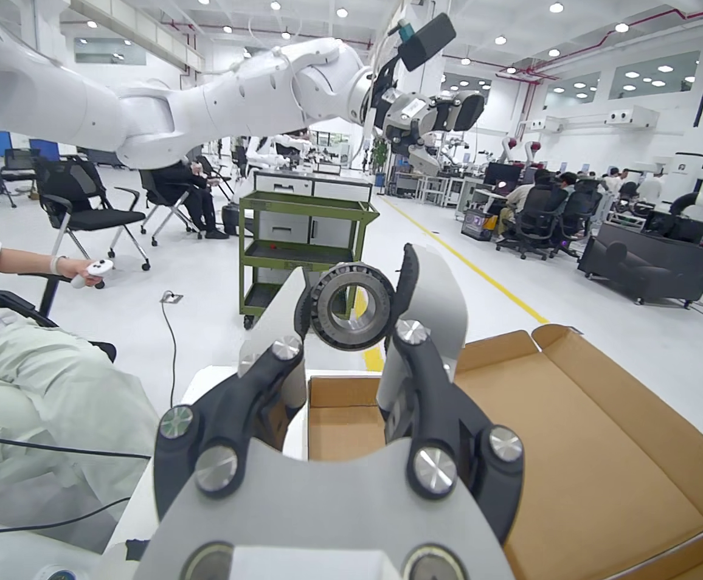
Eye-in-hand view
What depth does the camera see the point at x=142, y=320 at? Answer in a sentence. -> In camera coordinates, the point at x=142, y=320 has a depth of 5 feet.
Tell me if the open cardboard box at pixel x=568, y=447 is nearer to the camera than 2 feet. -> Yes
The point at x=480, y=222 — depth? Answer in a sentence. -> The point at x=480, y=222 sits 13 feet from the camera.
